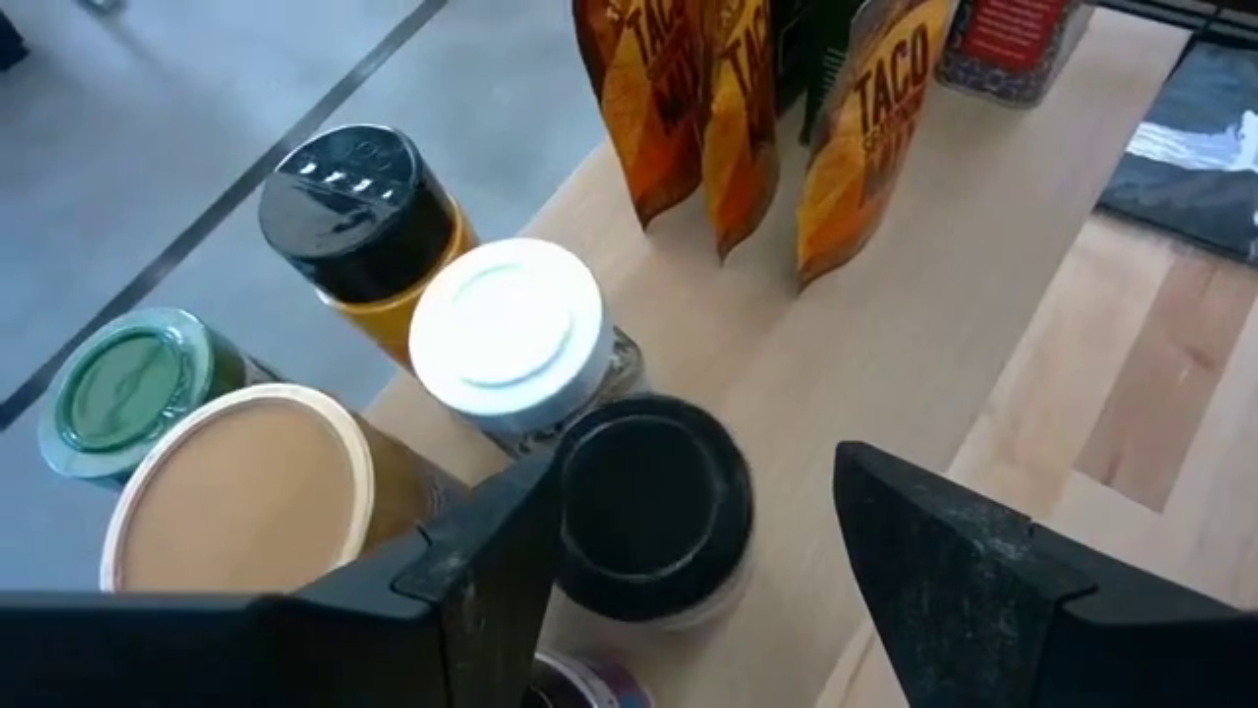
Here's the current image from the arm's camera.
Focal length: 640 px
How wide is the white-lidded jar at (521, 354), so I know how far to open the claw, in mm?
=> 42
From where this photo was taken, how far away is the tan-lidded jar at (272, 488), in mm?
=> 128
